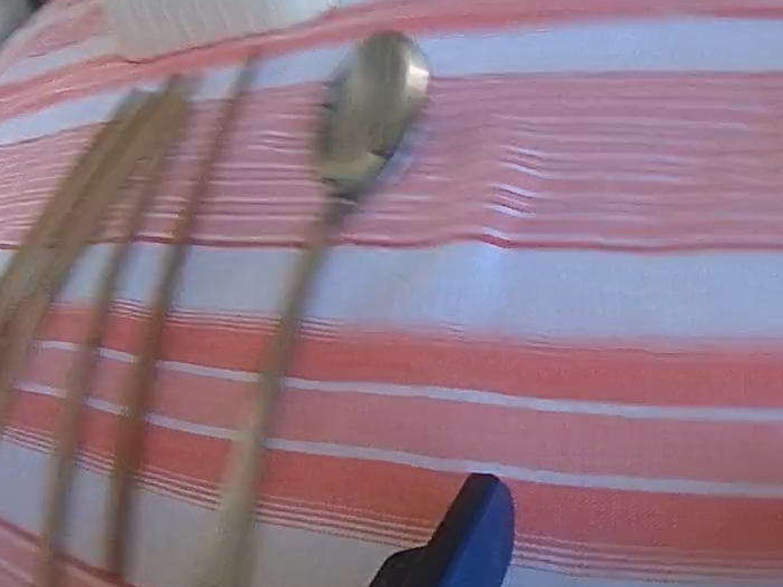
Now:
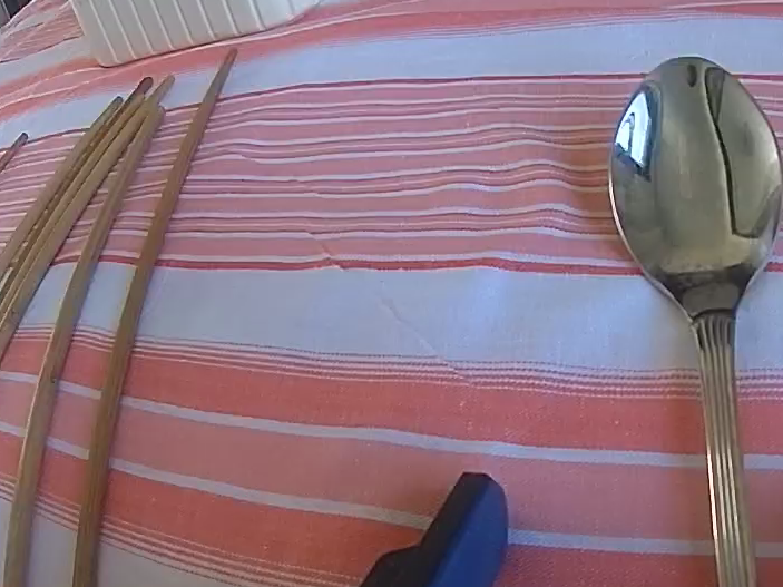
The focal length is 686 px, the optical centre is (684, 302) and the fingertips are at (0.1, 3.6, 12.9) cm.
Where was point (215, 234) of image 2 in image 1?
[243, 216]
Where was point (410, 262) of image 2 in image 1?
[421, 241]
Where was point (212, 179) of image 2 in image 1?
[239, 167]
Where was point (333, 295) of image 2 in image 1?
[351, 270]
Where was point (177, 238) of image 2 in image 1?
[208, 220]
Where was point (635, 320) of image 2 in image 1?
[616, 291]
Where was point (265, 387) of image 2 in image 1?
[289, 349]
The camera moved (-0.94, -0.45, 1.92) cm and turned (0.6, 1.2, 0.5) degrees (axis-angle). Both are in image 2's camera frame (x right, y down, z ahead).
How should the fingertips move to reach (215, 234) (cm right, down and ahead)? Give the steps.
In image 1: (243, 216)
Lens distortion: too large to triangulate
Depth ≈ 16.6 cm
Right of the camera ≈ -13.7 cm
Down from the camera ≈ -2.0 cm
From the fingertips = (right, down, depth) − fingertips = (-13.7, -2.0, 16.6) − (0.1, 3.6, 12.9) = (-13.8, -5.6, 3.7) cm
Would the fingertips close on that exact spot? no
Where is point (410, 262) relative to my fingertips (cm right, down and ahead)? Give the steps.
In image 1: (421, 241)
Lens distortion: too large to triangulate
Depth ≈ 15.8 cm
Right of the camera ≈ -6.7 cm
Down from the camera ≈ -1.0 cm
From the fingertips = (right, down, depth) − fingertips = (-6.7, -1.0, 15.8) − (0.1, 3.6, 12.9) = (-6.8, -4.6, 2.9) cm
Would the fingertips close on that exact spot? no
